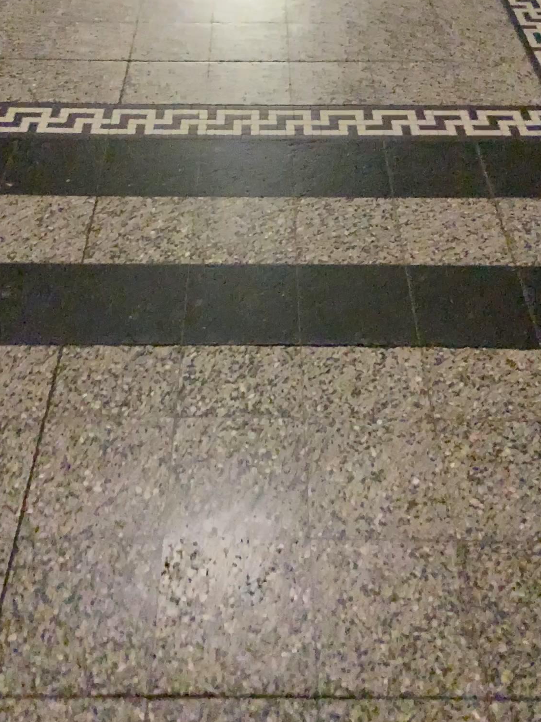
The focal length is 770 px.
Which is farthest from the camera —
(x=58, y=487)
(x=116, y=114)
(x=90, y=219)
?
(x=116, y=114)

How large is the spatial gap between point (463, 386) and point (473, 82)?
97 centimetres

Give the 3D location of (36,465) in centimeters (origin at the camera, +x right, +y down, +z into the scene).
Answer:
(-35, 15, 114)

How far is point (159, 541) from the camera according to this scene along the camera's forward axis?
1064 millimetres

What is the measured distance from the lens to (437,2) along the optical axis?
84.0 inches

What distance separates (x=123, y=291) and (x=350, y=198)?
513 millimetres

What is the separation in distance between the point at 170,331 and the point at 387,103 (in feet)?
2.82

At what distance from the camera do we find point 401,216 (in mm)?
1519

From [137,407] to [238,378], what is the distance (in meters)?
0.17

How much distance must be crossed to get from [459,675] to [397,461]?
0.30m

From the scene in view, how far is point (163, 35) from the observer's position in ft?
6.53

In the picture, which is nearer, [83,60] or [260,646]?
[260,646]

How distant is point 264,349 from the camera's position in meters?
1.28

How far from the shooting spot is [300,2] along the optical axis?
6.96ft

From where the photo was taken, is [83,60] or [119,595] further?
[83,60]

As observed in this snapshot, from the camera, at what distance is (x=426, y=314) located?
52.9 inches

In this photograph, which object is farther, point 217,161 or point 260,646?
point 217,161

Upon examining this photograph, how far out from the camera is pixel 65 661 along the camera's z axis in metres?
0.96

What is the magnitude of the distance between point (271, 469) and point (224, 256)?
47 cm

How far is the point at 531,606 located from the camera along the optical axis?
101 centimetres

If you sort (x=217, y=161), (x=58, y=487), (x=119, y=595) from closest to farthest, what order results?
1. (x=119, y=595)
2. (x=58, y=487)
3. (x=217, y=161)

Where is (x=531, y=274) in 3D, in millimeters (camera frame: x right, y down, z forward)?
(483, -161, 1421)

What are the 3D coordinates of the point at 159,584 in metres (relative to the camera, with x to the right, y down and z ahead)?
(-0.15, 0.29, 1.02)
